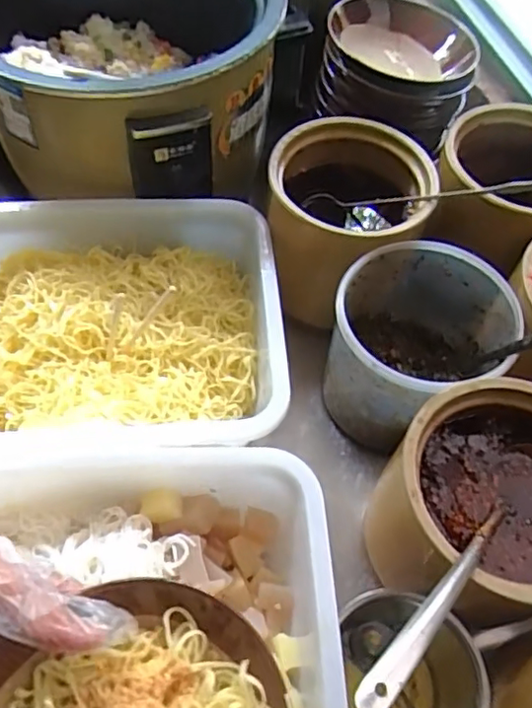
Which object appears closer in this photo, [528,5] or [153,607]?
[153,607]

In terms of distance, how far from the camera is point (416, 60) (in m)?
0.696

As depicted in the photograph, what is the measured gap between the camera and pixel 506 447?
47.3 centimetres

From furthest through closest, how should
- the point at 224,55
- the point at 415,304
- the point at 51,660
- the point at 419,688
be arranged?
the point at 415,304 > the point at 224,55 > the point at 419,688 > the point at 51,660

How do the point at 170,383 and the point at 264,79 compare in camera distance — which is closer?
the point at 170,383

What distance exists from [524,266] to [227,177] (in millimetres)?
318

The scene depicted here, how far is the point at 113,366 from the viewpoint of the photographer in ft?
1.791

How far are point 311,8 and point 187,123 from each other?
31.4cm

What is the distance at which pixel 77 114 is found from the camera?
0.536 metres

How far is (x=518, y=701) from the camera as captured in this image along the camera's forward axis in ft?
1.309

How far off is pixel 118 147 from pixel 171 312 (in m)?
0.164

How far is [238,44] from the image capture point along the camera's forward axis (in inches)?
21.86

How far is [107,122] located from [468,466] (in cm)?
43.0

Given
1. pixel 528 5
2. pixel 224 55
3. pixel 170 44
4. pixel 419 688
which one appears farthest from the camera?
pixel 528 5

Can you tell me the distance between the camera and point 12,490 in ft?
1.513

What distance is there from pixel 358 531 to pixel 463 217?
1.069 ft

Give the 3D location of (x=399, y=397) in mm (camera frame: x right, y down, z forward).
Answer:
(112, 37, 503)

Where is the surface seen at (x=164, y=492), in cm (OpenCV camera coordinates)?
(-8.4, 11.4, 49.0)

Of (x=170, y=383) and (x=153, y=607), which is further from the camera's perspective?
(x=170, y=383)

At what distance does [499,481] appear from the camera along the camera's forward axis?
18.12 inches

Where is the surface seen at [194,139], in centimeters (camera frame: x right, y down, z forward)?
(-6.8, -20.5, 57.2)

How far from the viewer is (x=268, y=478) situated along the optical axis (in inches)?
18.49

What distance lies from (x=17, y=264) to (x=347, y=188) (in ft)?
1.203
